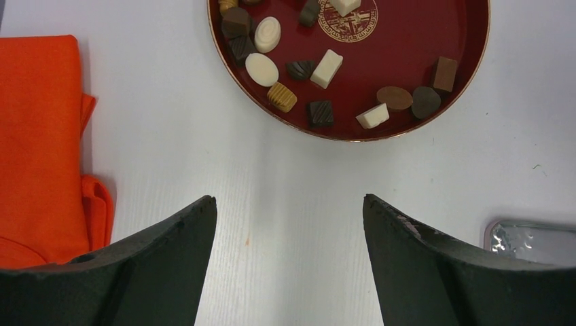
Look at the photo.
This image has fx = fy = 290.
**Question:** Which image direction, left or right, takes a centred tool toward the red plate at (390, 41)?
**Answer:** right

**Question:** Would the red plate at (390, 41) be right of centre in a horizontally flipped copy of this image?
**Answer:** no

**Question:** Which half of a mirrored copy of this photo contains the part of the orange cloth at (56, 212), right or left?
**Answer:** right

